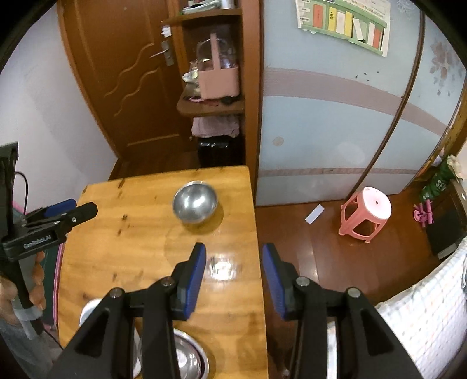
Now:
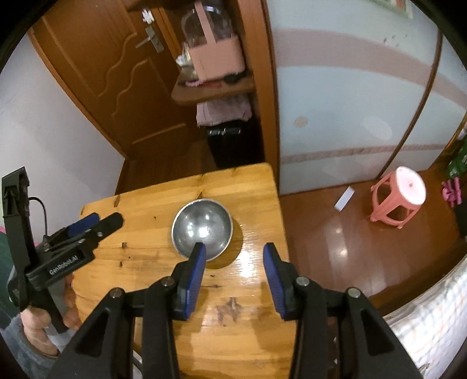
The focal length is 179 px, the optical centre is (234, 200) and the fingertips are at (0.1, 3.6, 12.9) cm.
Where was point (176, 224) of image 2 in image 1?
[175, 199]
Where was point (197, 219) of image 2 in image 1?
[193, 196]
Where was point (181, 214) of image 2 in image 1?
[179, 192]
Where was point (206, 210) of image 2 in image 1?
[199, 190]
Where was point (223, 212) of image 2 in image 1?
[212, 191]
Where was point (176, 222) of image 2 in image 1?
[175, 197]
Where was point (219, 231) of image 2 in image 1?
[207, 204]
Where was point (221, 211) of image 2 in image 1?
[210, 192]
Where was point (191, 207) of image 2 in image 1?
[189, 187]
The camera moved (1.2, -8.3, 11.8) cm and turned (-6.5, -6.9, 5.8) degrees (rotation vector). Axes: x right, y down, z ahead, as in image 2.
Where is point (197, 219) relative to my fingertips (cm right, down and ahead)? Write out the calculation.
In image 1: (193, 196)
Lens distortion: small
Without the rotation = (193, 196) rotated by (6.5, 6.9, -5.8) degrees = (214, 179)
Disparity in y = 179 - 219 = -40 px
Pixels from centre = 179 - 200 = -21 px
Depth = (focal length * move down - pixels from centre * move ahead) / disparity = (179 * (-8.3) - (-21) * 11.8) / (-40) = (-1485.7 - (-247.8)) / (-40) = -1237.9 / (-40) = 30.9 cm
Right of the camera = (x - centre x) * depth / focal length = (197 - 234) * 30.9 / 179 = -6.4 cm
Down from the camera = (y - centre y) * depth / focal length = (219 - 200) * 30.9 / 179 = 3.3 cm
Offset = (right, down, depth) - fingertips = (-6.4, 3.3, 30.9) - (0.1, 3.6, 12.9) = (-6.5, -0.3, 18.0) cm
Between the fingers? no
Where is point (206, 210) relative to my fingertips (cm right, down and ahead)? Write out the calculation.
In image 1: (199, 190)
Lens distortion: small
Without the rotation = (199, 190) rotated by (6.5, 6.9, -5.8) degrees = (219, 172)
Disparity in y = 172 - 210 = -38 px
Pixels from centre = 172 - 200 = -28 px
Depth = (focal length * move down - pixels from centre * move ahead) / disparity = (179 * (-8.3) - (-28) * 11.8) / (-38) = (-1485.7 - (-330.4)) / (-38) = -1155.3 / (-38) = 30.4 cm
Right of the camera = (x - centre x) * depth / focal length = (206 - 234) * 30.4 / 179 = -4.8 cm
Down from the camera = (y - centre y) * depth / focal length = (210 - 200) * 30.4 / 179 = 1.7 cm
Offset = (right, down, depth) - fingertips = (-4.8, 1.7, 30.4) - (0.1, 3.6, 12.9) = (-4.9, -1.9, 17.5) cm
Between the fingers? no
